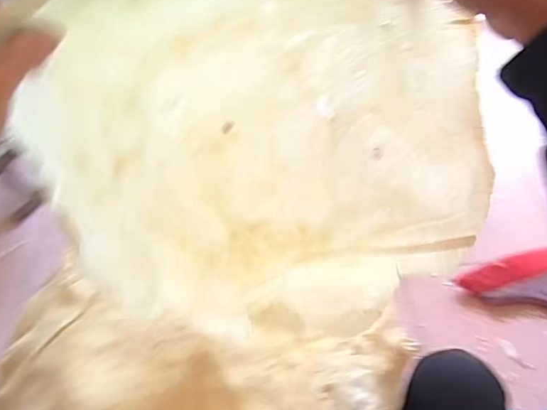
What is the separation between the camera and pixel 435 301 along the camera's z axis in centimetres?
108.4

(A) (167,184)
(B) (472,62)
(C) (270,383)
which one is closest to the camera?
(B) (472,62)

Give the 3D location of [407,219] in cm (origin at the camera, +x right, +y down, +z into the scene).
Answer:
(11.6, 1.2, 38.8)

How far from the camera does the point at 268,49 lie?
332 millimetres

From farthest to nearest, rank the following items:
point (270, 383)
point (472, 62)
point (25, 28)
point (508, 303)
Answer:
point (508, 303) → point (270, 383) → point (472, 62) → point (25, 28)

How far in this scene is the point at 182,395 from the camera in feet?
1.55

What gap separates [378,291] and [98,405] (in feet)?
0.98

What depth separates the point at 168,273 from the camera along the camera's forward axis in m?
0.48

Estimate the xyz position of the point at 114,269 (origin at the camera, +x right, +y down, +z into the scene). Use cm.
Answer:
(-16.6, 6.6, 47.6)

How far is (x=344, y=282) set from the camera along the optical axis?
17.90 inches

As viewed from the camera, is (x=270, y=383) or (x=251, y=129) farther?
(x=270, y=383)

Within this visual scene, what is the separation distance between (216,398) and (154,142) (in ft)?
0.88

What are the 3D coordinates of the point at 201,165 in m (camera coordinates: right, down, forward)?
(-0.063, -0.036, 0.397)

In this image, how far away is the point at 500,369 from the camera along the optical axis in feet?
3.45

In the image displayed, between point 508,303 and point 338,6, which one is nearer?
point 338,6

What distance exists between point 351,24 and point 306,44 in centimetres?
3.6

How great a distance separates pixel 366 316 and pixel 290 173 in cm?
18.1

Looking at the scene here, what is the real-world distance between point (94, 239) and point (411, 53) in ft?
1.11

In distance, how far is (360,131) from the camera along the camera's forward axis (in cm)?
36.2

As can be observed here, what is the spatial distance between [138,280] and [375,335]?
0.27 meters

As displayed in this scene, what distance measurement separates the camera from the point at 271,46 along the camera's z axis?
33.1cm

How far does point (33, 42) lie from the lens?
0.31 metres

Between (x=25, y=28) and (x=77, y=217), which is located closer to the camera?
(x=25, y=28)
